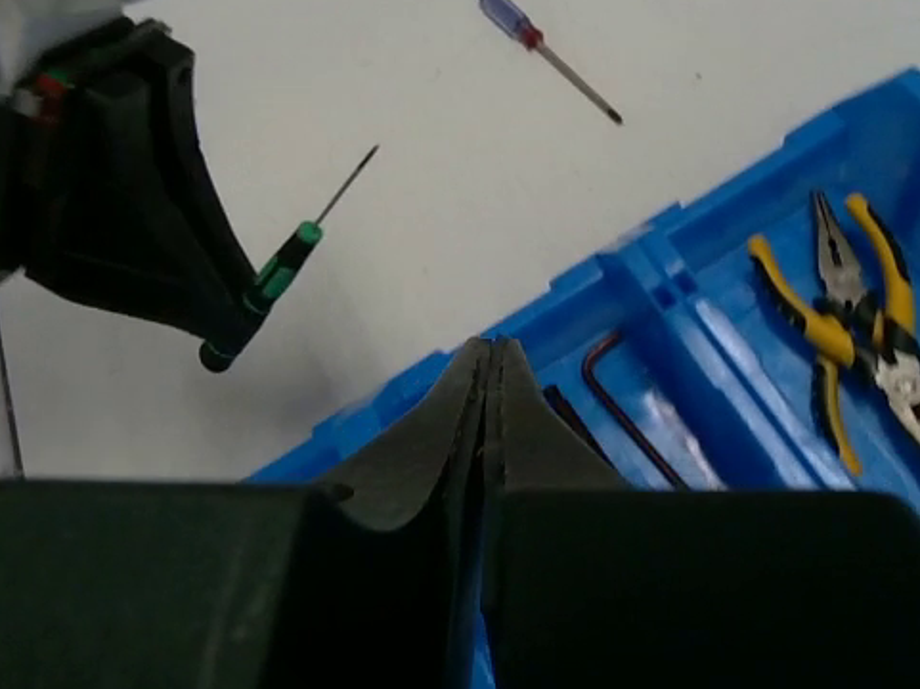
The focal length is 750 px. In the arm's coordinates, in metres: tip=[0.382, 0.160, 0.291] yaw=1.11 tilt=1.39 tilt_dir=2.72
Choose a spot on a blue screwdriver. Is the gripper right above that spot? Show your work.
Blue screwdriver: pixel (544, 48)
Spot straight below the gripper: (636, 553)
Gap right in the picture: about -0.044 m
Gap up in the picture: about 0.349 m
Picture right, in the arm's axes = (cos(yaw), sin(yaw)) = (cos(1.11), sin(1.11)) = (0.445, 0.896)
Picture up, in the arm's axes = (-sin(yaw), cos(yaw)) = (-0.896, 0.445)
Move = gap right * picture right + gap up * picture up = -0.044 * (0.445, 0.896) + 0.349 * (-0.896, 0.445) = (-0.332, 0.116) m
New position = tip + move = (0.382, 0.160) + (-0.332, 0.116) = (0.050, 0.276) m
Distance to move = sqrt((-0.332)^2 + 0.116^2) = 0.352 m
Lined up (within 0.02 m)? 0.352 >= 0.02, so no
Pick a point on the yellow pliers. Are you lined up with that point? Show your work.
Yellow pliers: pixel (876, 345)
Spot straight below the gripper: (636, 553)
Gap right in the picture: about 0.131 m
Gap up in the picture: about 0.093 m
Picture right, in the arm's axes = (cos(yaw), sin(yaw)) = (cos(1.11), sin(1.11)) = (0.445, 0.896)
Picture up, in the arm's axes = (-sin(yaw), cos(yaw)) = (-0.896, 0.445)
Move = gap right * picture right + gap up * picture up = 0.131 * (0.445, 0.896) + 0.093 * (-0.896, 0.445) = (-0.025, 0.159) m
New position = tip + move = (0.382, 0.160) + (-0.025, 0.159) = (0.357, 0.319) m
Distance to move = sqrt((-0.025)^2 + 0.159^2) = 0.161 m
Lined up (within 0.02 m)? 0.161 >= 0.02, so no
